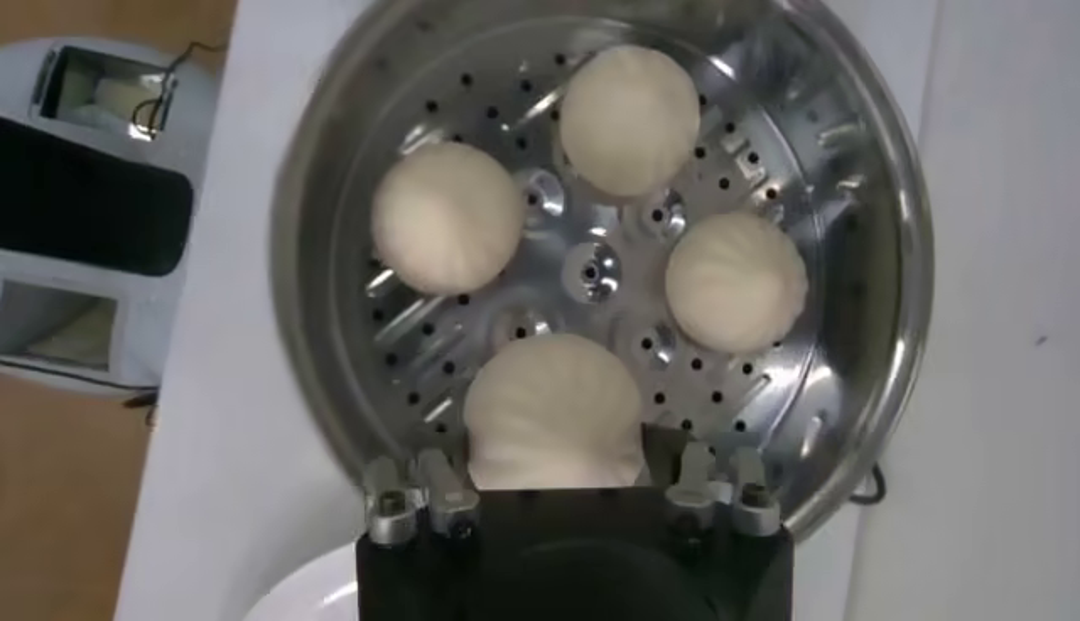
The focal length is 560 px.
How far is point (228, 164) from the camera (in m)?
0.430
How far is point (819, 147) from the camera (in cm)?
29.8
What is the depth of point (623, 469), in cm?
22.8
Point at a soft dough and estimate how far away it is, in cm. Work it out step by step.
Pixel: (448, 215)
Opposite edges: (395, 166), (499, 270)
Size in the image = √((499 - 395)² + (270 - 166)²) = 147 px
Actual size ≈ 7.0 cm
Depth = focal length × actual size / size in the image = 560 × 7.0 / 147 = 26.7 cm
